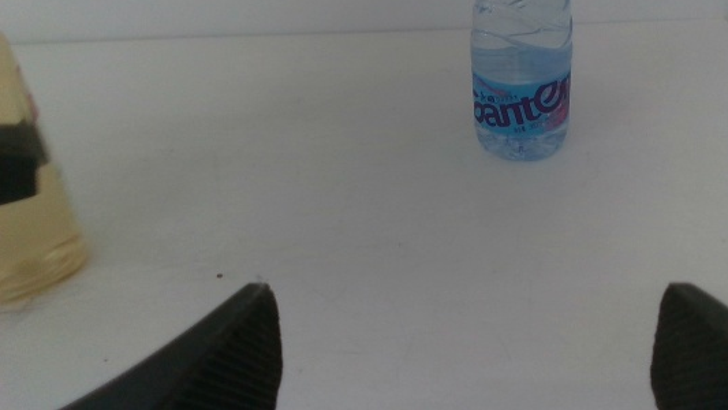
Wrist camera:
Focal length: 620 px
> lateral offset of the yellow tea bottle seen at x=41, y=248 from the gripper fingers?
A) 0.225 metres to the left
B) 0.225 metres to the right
A) 0.225 metres to the left
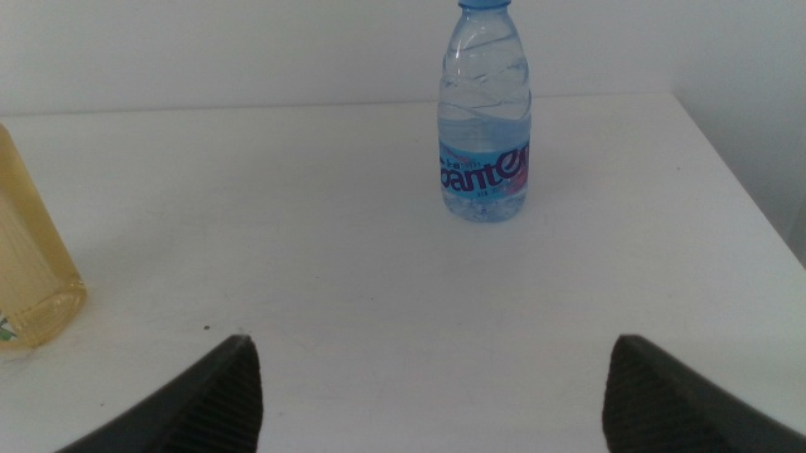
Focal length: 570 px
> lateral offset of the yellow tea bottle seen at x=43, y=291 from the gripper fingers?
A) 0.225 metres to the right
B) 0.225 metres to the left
B) 0.225 metres to the left
